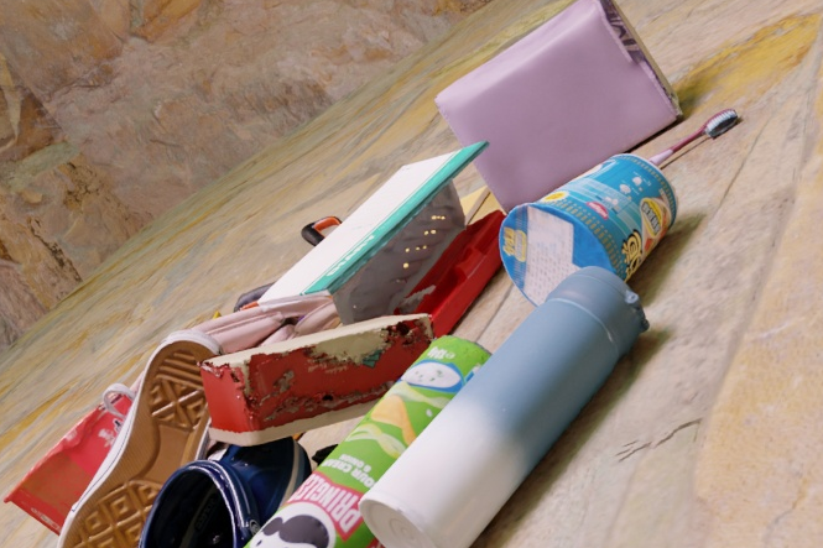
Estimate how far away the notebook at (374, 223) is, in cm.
100.9
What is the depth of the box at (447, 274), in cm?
101.8
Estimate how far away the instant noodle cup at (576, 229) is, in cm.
81.9
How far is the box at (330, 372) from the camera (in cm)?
84.1
